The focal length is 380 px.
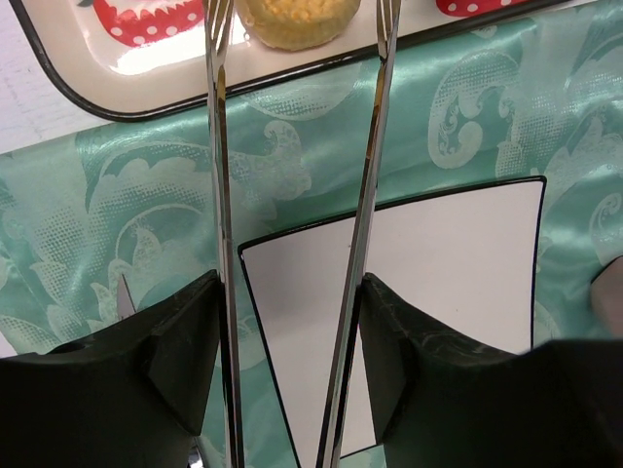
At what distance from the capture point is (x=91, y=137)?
223 mm

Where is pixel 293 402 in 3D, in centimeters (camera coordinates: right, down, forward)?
(-0.8, 13.0, 30.3)

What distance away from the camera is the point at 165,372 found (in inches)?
3.47

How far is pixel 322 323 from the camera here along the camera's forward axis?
0.932 feet

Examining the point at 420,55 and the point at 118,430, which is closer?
the point at 118,430

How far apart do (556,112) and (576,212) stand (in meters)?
0.08

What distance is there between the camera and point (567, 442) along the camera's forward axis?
0.118 feet

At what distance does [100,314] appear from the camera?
0.27 metres

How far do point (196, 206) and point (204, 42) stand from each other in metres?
0.10

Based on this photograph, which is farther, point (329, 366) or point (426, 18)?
point (329, 366)

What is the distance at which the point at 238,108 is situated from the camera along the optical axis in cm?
22.9

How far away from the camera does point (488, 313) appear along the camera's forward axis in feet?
1.00

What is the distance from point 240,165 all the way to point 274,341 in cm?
13.0

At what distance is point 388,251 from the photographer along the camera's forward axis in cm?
27.1

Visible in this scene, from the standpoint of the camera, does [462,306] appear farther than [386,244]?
Yes

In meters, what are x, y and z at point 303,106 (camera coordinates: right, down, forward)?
(-0.001, -0.080, 0.234)

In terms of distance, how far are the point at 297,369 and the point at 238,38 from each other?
0.23 meters

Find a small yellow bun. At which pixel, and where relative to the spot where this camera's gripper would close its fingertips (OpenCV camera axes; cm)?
(297, 15), offset (0.2, -12.9, 4.2)
